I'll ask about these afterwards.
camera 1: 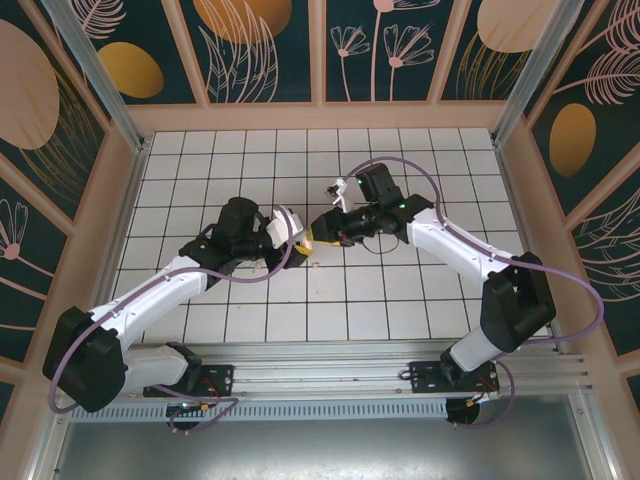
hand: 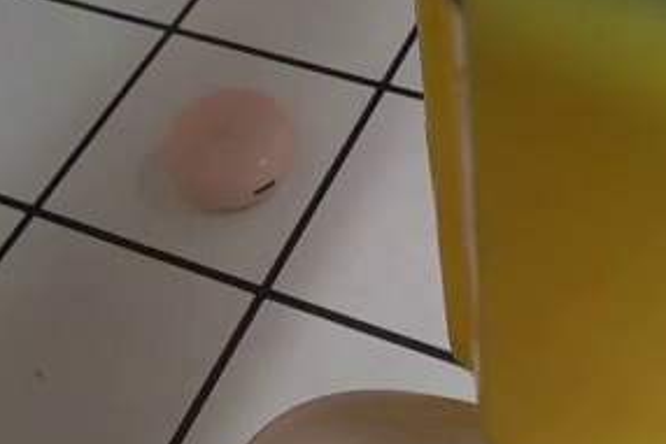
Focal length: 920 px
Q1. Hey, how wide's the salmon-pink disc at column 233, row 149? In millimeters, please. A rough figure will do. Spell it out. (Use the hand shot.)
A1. fifty millimetres

